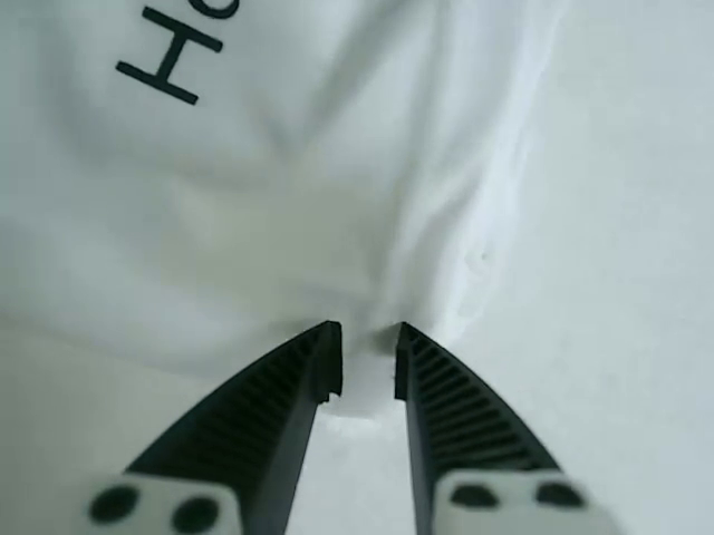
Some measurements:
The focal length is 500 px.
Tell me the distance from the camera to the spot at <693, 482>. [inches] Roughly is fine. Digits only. 7
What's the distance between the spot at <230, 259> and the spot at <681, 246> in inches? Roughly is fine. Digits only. 6
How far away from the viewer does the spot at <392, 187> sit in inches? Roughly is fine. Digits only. 6
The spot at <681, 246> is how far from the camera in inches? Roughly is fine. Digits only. 6
